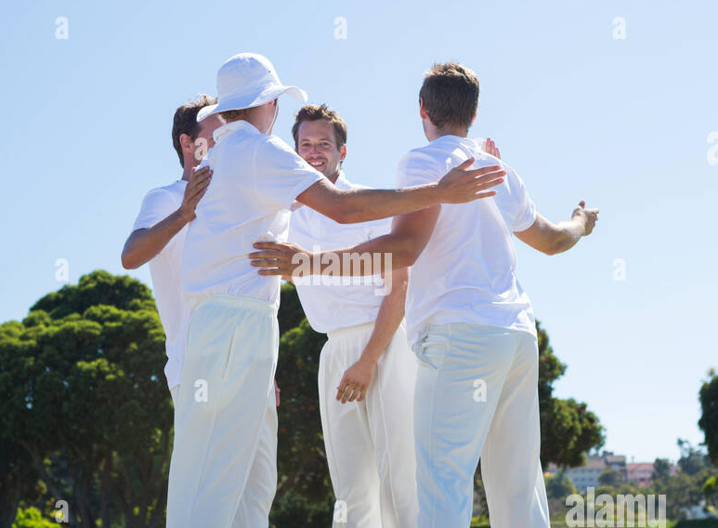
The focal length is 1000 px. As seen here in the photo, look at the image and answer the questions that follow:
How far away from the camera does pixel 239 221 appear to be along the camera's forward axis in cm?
538

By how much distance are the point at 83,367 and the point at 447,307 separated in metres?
43.0

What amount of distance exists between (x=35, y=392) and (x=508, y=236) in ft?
146

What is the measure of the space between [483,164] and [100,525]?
53.5 meters

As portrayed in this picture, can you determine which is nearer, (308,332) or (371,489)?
(371,489)

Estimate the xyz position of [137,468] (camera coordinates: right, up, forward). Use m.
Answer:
(-11.27, -10.42, 50.51)

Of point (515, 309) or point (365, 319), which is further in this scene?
point (365, 319)

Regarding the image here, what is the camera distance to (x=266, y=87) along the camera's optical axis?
5.59 m

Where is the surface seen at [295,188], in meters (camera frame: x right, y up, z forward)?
(-0.33, 0.39, 5.21)

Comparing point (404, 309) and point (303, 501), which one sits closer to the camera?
point (404, 309)

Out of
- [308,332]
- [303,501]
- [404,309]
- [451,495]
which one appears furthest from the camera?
[303,501]

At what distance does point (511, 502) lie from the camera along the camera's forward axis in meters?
5.51

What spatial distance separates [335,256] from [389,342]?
36.7 inches

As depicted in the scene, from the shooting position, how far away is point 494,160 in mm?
5742

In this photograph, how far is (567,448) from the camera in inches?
1927

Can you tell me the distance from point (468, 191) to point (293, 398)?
42.1 m

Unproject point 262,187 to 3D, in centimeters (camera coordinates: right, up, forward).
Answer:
(-51, 40, 529)

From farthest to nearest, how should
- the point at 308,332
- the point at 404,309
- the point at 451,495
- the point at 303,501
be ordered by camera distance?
the point at 303,501, the point at 308,332, the point at 404,309, the point at 451,495

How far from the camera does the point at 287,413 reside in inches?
1814

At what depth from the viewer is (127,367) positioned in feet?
154

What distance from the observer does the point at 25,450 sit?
51293 millimetres

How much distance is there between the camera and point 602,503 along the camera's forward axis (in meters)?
29.8

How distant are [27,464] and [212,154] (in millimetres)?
50357
